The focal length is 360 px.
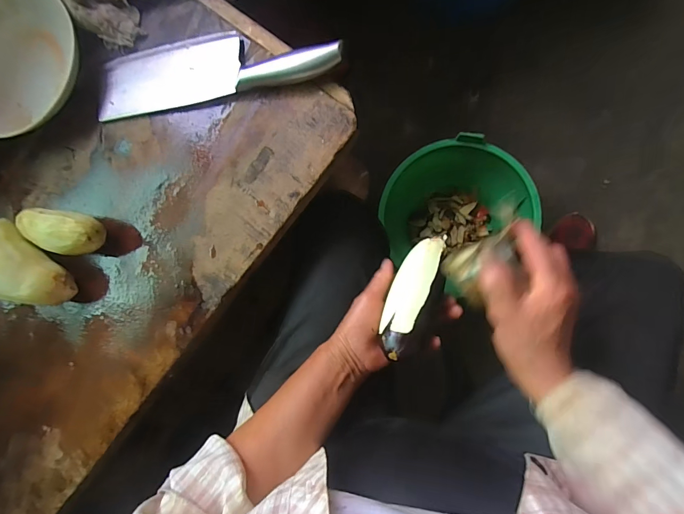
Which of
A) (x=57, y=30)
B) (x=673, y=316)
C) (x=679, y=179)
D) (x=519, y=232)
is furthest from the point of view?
(x=679, y=179)

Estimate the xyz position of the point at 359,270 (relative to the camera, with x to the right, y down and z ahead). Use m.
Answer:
(0.020, 0.015, 0.422)

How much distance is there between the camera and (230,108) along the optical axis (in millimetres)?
396

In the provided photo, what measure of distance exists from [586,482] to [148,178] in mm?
490

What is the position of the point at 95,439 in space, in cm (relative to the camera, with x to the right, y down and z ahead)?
(-27.2, 20.0, 39.9)

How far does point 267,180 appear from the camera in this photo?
0.38 metres

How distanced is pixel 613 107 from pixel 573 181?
0.615 feet

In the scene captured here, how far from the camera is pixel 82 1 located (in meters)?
0.40

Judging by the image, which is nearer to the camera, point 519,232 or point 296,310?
point 519,232

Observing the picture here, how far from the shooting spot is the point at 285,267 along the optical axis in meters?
0.70

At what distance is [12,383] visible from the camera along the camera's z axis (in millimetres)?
432

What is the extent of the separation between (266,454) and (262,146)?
295 millimetres

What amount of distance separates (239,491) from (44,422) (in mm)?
306

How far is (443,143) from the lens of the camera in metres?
0.73

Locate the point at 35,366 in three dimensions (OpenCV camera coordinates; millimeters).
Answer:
(-361, 129, 427)

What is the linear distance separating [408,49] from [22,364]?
3.130ft

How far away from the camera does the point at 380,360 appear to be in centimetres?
37.3

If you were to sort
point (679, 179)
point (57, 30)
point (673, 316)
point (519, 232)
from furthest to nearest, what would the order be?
point (679, 179) → point (57, 30) → point (673, 316) → point (519, 232)

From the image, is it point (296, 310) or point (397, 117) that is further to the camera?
point (397, 117)

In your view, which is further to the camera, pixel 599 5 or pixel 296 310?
pixel 599 5

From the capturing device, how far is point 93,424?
40.4cm

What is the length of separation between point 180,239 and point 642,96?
3.384 ft

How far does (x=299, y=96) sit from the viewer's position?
383 millimetres
